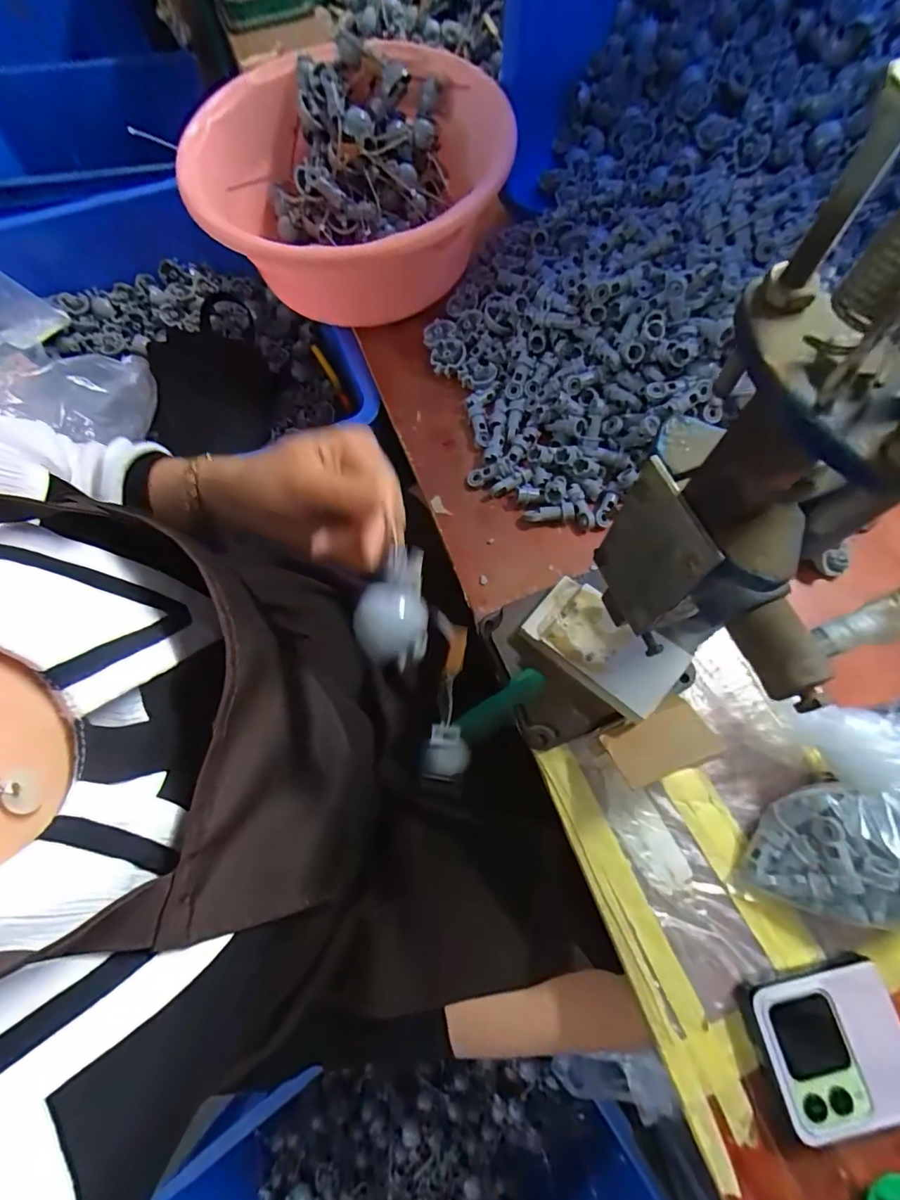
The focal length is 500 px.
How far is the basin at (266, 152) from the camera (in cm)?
53.3
